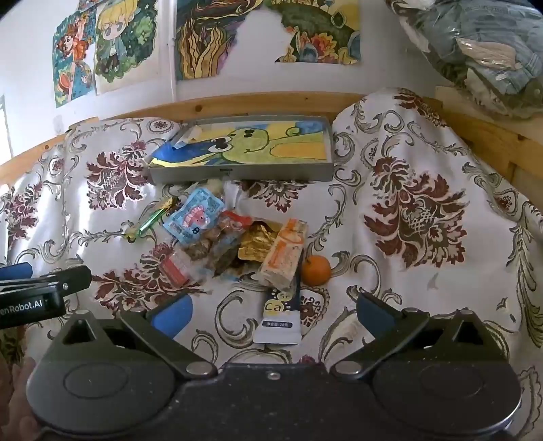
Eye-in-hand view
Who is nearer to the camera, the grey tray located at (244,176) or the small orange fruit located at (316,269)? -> The small orange fruit is the nearer one.
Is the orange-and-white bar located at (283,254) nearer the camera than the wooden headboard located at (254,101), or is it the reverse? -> The orange-and-white bar, I think.
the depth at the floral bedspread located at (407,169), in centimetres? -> It's about 31.7 cm away.
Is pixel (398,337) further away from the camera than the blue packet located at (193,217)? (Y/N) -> N
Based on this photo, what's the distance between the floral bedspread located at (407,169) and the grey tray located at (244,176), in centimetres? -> ~26.3 cm
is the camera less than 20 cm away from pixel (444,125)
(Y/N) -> N
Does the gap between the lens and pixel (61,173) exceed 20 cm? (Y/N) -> Y
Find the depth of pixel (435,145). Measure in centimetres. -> 35.1 cm or so.
